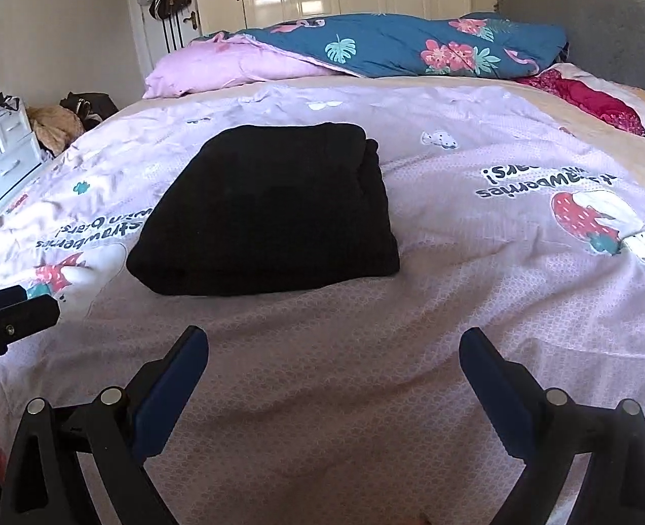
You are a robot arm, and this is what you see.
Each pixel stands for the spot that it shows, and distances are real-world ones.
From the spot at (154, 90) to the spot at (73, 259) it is 1.211 m.
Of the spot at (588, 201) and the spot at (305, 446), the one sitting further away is the spot at (588, 201).
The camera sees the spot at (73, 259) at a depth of 0.295 m.
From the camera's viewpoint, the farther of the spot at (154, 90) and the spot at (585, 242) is the spot at (154, 90).
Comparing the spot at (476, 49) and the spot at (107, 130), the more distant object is the spot at (476, 49).
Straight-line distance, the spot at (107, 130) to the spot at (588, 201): 0.995 m.
